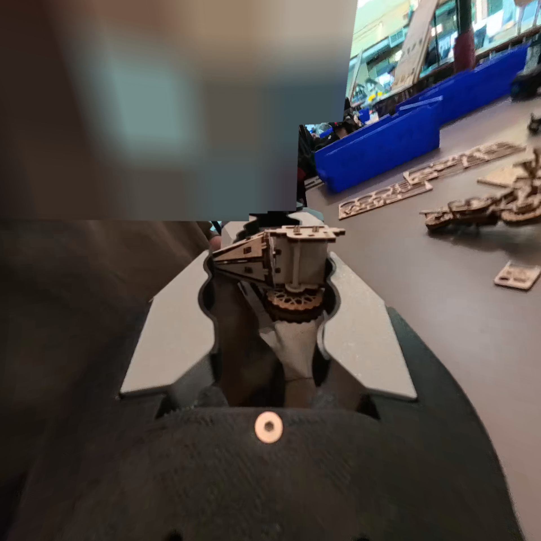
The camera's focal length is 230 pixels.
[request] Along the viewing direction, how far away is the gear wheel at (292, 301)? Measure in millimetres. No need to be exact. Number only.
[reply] 120
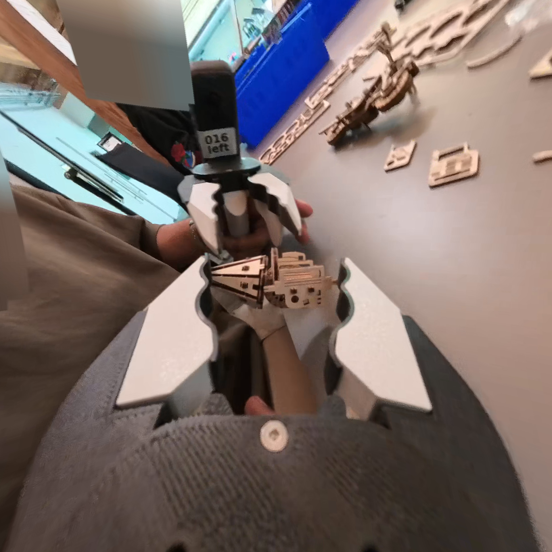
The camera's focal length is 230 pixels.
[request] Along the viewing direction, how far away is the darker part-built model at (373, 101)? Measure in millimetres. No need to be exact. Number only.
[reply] 244
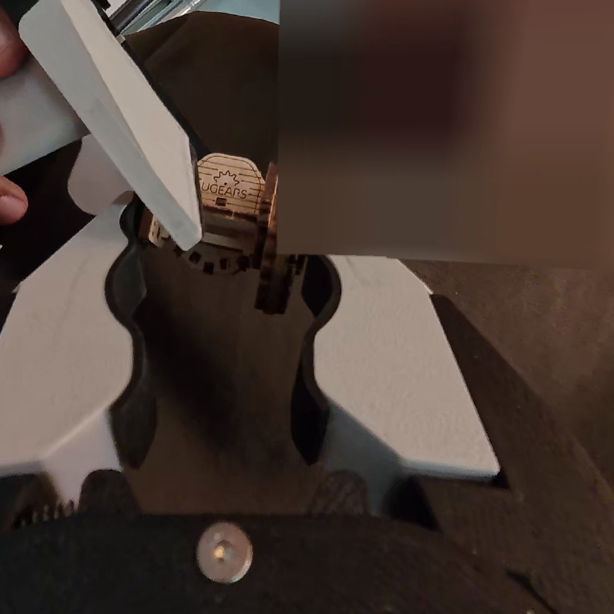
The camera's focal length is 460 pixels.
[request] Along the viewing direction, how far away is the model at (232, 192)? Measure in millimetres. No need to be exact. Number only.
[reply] 121
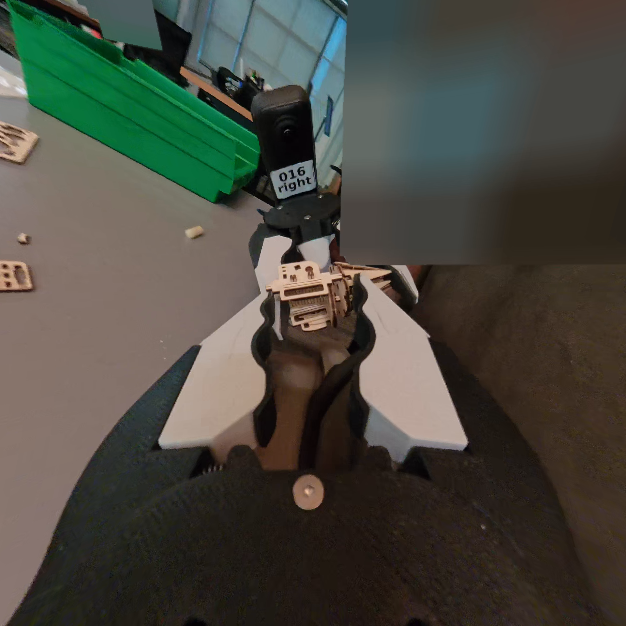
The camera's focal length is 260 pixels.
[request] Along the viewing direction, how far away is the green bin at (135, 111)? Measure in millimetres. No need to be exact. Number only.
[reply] 359
